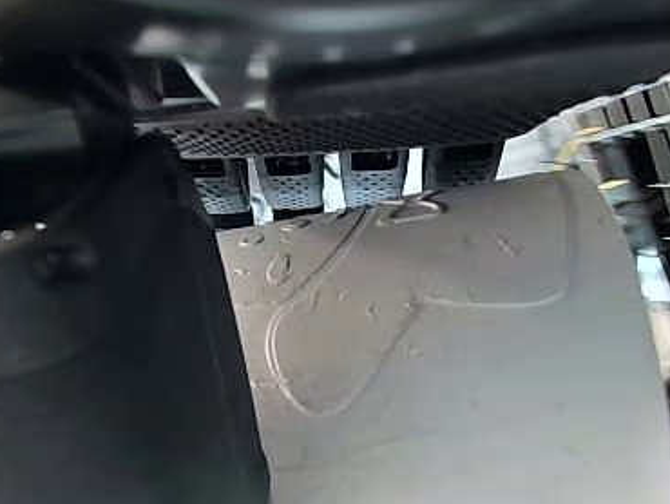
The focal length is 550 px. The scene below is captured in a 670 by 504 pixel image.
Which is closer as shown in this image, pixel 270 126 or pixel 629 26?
pixel 629 26

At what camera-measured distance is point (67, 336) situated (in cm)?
4.6

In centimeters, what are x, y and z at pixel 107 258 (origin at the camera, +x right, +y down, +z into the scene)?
(-2.0, 0.1, 4.8)

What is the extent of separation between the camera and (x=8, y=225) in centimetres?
4.9

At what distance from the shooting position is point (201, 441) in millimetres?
58

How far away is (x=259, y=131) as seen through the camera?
88 mm

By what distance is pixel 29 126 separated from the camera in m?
0.049

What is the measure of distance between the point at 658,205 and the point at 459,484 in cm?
46.5

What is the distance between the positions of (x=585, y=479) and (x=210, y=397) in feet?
0.181

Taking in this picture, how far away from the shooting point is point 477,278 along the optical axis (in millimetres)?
83

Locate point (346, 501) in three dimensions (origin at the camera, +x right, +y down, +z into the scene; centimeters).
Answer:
(0.2, 3.8, 7.8)

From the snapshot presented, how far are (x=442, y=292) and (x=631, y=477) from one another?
0.123 ft

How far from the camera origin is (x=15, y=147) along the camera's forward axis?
0.050 m

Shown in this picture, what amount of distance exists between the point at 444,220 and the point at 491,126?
1.5 cm

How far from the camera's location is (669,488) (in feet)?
0.252

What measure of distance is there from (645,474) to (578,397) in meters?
0.015

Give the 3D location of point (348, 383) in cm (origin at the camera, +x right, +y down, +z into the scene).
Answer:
(0.2, 2.0, 8.0)

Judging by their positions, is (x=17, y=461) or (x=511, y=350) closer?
(x=17, y=461)

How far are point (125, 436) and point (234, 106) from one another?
4.1cm

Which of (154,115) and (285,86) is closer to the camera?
(285,86)

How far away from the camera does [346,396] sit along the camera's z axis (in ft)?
0.262
